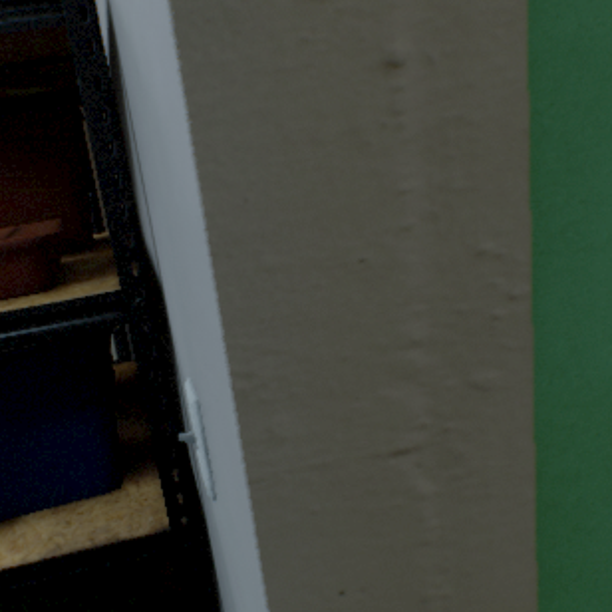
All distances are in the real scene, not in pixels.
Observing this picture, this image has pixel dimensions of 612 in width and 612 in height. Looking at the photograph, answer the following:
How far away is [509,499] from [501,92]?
27 cm

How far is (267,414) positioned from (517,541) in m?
0.22

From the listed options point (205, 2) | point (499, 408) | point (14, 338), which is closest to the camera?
point (205, 2)

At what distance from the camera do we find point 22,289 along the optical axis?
112cm

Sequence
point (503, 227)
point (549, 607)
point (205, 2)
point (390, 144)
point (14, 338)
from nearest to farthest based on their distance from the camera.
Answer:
point (205, 2)
point (390, 144)
point (503, 227)
point (549, 607)
point (14, 338)

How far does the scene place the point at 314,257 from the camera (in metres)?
0.38

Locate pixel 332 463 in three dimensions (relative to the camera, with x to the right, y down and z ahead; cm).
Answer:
(2, 10, 41)

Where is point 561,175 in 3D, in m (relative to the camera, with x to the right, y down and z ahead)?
(0.27, -0.14, 0.74)

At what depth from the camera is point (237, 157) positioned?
14.0 inches

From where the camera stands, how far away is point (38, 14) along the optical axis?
0.94 metres

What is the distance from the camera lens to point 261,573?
1.36ft

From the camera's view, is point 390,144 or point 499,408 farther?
point 499,408

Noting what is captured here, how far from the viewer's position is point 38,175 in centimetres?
160

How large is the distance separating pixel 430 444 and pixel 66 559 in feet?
3.09

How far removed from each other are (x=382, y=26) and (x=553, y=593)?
0.78m

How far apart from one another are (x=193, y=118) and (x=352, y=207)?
0.34 ft

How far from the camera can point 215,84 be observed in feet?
1.13

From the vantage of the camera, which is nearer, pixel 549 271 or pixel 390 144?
pixel 390 144

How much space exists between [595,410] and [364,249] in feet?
1.82

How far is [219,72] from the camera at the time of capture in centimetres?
35

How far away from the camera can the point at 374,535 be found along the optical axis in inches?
17.0

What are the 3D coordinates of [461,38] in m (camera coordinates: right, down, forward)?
(0.08, -0.15, 0.38)

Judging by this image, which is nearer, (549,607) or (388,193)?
(388,193)
